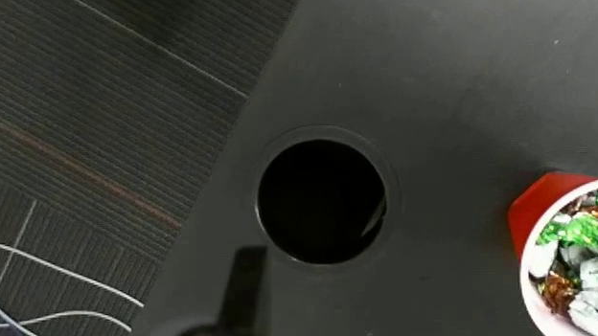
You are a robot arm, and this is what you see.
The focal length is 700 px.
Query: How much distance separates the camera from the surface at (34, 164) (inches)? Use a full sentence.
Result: The surface at (34, 164) appears at a camera distance of 48.1 inches.
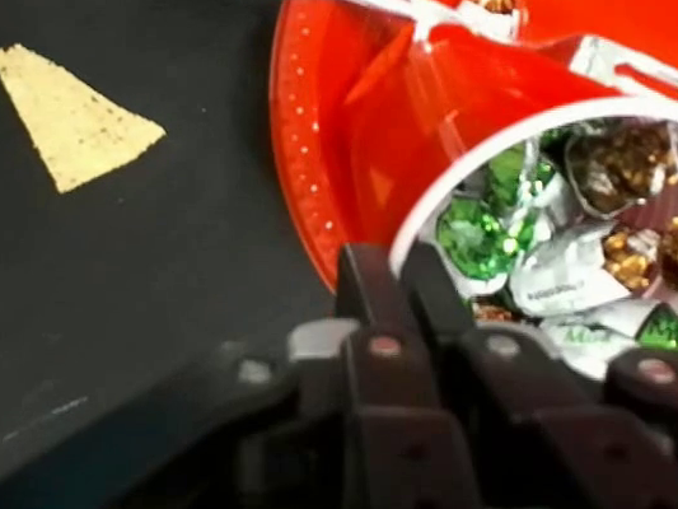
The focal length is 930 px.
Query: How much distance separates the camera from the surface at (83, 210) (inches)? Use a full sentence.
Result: The surface at (83, 210) appears at a camera distance of 11.8 inches.
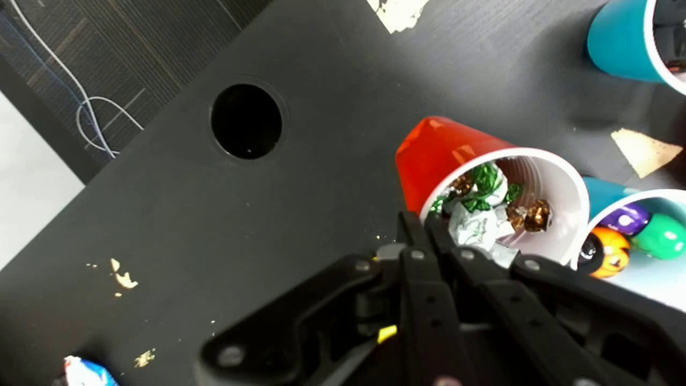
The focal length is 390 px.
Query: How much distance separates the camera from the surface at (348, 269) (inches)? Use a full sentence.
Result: The surface at (348, 269) appears at a camera distance of 4.7 inches.
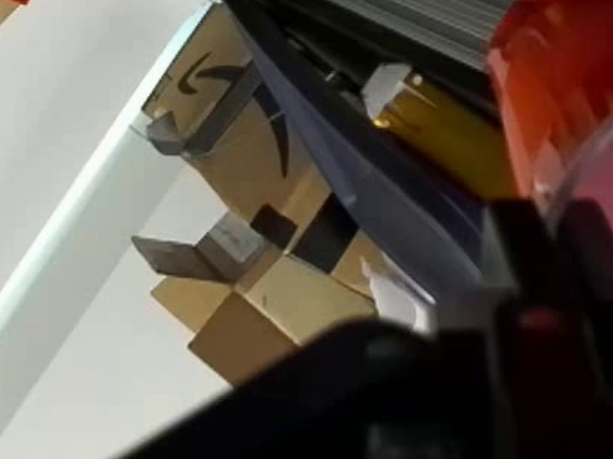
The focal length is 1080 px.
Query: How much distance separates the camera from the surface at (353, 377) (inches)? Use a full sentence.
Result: The surface at (353, 377) appears at a camera distance of 4.6 inches.
